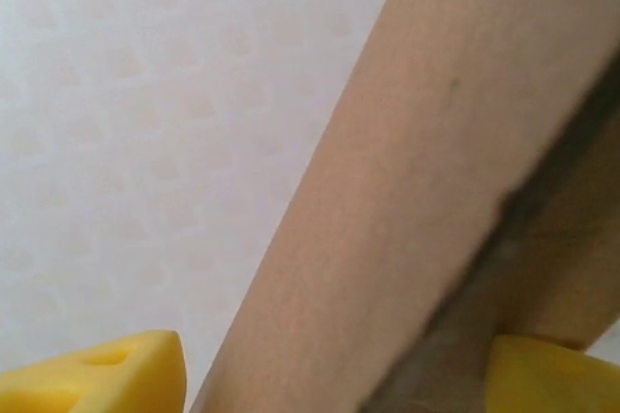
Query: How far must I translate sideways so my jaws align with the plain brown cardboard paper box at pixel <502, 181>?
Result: 24 millimeters to the right.
